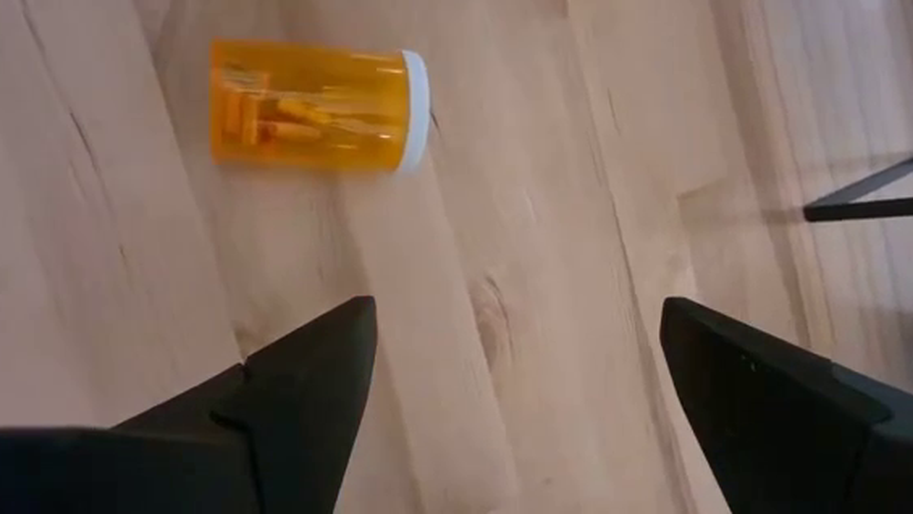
- For alignment with the orange white-capped bottle, what lateral step should the arm take? Roughly is fine.
- Left by 6 centimeters
- Robot, how far up or down in your own frame do you need to shift to line up with the orange white-capped bottle? Roughly is fine.
- Up by 3 centimeters
- Teleop check — nudging the hand 4 centimeters forward, would it still be short of the orange white-capped bottle? Return a boolean.
- True
